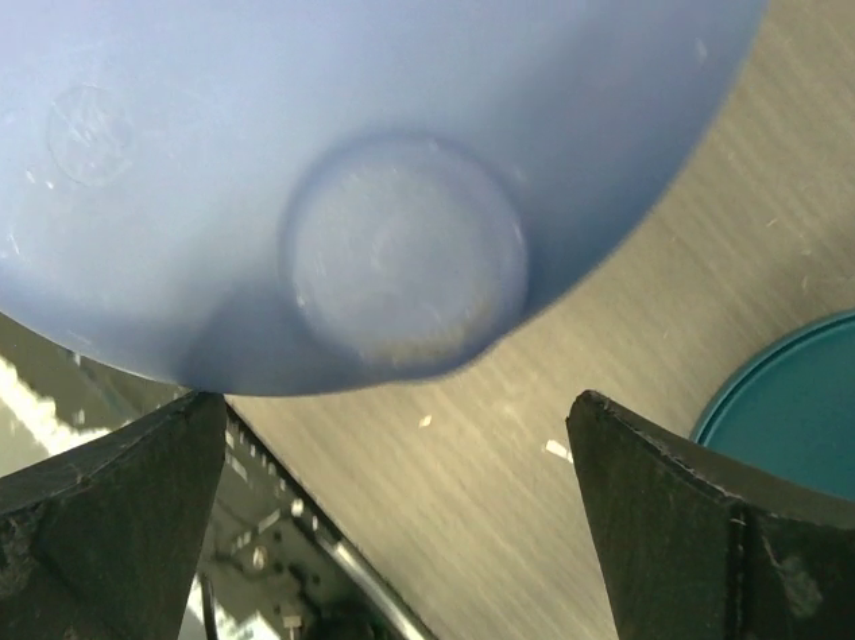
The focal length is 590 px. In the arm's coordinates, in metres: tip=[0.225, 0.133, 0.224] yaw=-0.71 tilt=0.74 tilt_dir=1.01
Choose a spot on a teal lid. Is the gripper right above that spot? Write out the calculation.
Teal lid: pixel (850, 411)
Going straight down, the gripper lands at: (452, 311)
Error right in the picture ≈ 0.227 m
Error up in the picture ≈ -0.054 m
Picture right, in the arm's axes = (cos(yaw), sin(yaw)) = (cos(-0.71), sin(-0.71)) = (0.758, -0.652)
Picture up, in the arm's axes = (-sin(yaw), cos(yaw)) = (0.652, 0.758)
Move = error right * picture right + error up * picture up = 0.227 * (0.758, -0.652) + (-0.054) * (0.652, 0.758) = (0.137, -0.189) m
New position = tip + move = (0.225, 0.133) + (0.137, -0.189) = (0.362, -0.056) m
Length of the move = sqrt(0.137^2 + (-0.189)^2) = 0.233 m
Lined up (within 0.02 m)? 0.233 >= 0.02, so no
